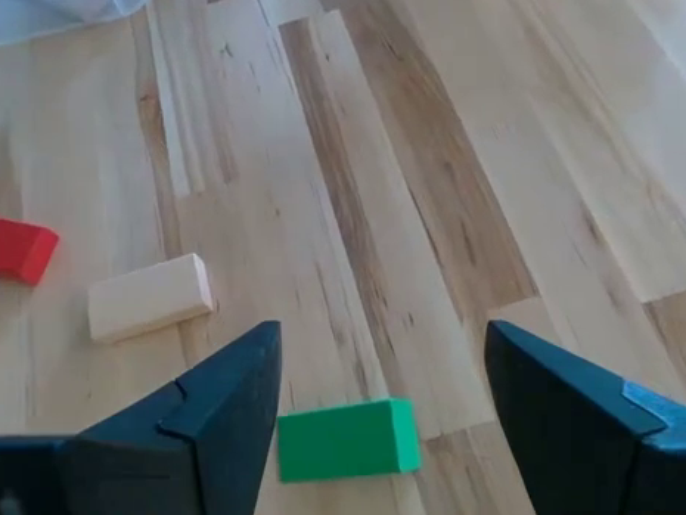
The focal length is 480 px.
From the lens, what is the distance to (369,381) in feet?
0.77

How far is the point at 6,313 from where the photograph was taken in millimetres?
267

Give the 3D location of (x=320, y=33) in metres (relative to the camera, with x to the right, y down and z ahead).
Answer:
(-0.015, -0.152, 0.324)

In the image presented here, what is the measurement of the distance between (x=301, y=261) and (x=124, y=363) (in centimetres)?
10.7

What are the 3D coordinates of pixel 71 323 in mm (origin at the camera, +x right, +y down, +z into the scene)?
(-148, 36, 261)

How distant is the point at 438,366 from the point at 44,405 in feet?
0.66

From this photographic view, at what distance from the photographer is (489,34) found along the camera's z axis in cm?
30.9

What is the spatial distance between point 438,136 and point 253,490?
241 mm

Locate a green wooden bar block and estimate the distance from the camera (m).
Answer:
(347, 437), 0.211 m

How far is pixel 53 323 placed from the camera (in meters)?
0.26

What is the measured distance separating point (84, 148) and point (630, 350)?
334 millimetres

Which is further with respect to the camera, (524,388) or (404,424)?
(404,424)

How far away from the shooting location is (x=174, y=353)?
24.9 centimetres

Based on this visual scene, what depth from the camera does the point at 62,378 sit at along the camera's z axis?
0.819 feet

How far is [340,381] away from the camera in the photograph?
0.774ft

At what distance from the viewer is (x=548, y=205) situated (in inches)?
10.25

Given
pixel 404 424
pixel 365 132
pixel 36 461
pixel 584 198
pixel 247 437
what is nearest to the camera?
pixel 36 461

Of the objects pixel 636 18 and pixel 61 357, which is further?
pixel 636 18
